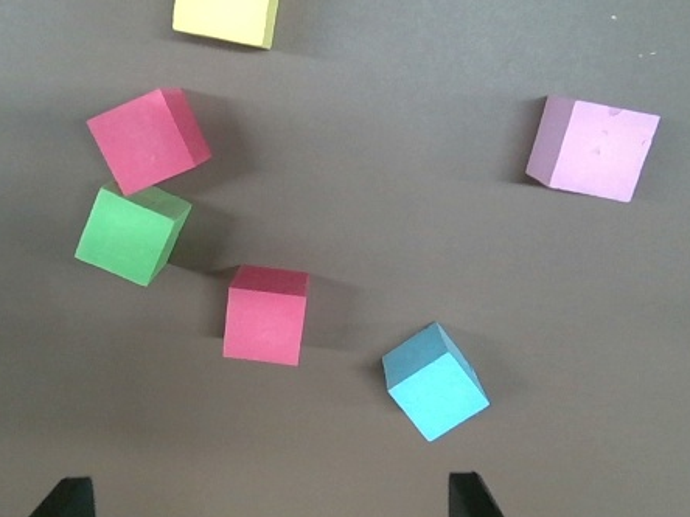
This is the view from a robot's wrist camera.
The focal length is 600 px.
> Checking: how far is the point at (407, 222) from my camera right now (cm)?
It's about 50.0 centimeters away.
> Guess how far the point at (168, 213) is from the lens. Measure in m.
0.449 meters.
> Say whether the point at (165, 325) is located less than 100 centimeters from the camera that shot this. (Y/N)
Y
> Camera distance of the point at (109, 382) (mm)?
I'd say 540 millimeters.
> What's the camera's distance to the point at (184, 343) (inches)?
The camera is 20.9 inches from the point at (184, 343).
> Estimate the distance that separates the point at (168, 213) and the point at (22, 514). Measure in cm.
The distance is about 37.2 centimeters.
